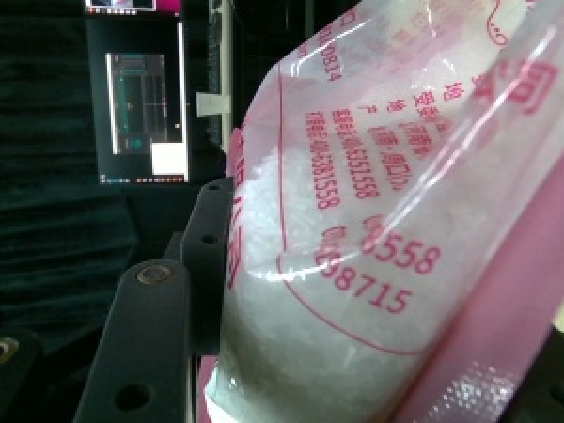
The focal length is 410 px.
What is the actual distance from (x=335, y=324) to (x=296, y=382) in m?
0.014

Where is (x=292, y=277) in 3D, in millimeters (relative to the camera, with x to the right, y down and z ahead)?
(2, 11, 68)

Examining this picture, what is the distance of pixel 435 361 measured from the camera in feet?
0.208

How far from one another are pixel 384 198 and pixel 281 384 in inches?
1.49

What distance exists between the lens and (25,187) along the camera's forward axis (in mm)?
2203

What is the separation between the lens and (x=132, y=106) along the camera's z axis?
190.1 centimetres

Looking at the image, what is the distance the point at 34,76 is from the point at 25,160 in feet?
1.490

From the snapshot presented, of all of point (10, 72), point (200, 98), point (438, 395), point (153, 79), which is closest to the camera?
point (438, 395)

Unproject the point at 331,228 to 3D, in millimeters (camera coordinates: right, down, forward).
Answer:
(9, 3, 72)

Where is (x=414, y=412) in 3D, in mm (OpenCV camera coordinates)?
(21, 32, 65)

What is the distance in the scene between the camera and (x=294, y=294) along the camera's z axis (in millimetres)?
67

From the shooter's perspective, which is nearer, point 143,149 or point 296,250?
point 296,250

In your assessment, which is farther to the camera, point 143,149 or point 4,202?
point 4,202

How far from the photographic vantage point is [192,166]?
2.006m

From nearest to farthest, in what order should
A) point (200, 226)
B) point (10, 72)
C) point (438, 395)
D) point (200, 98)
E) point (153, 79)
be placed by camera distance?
point (438, 395) < point (200, 226) < point (200, 98) < point (153, 79) < point (10, 72)

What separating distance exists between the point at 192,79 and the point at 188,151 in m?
0.339

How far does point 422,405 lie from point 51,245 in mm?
2585

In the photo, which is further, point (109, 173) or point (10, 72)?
point (10, 72)

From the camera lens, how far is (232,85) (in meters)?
1.304

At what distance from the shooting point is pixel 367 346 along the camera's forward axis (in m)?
0.064

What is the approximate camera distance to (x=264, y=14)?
1252mm

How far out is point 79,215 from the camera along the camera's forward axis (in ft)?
7.403

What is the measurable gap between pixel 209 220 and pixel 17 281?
2.688 metres
